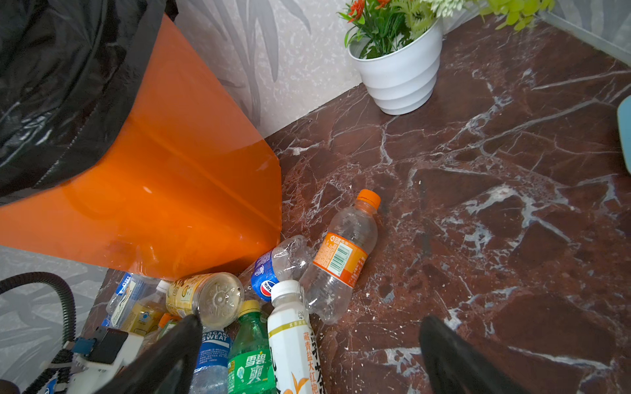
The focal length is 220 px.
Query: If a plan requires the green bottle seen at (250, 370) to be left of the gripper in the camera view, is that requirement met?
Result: yes
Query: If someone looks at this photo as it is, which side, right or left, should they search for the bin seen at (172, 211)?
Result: left
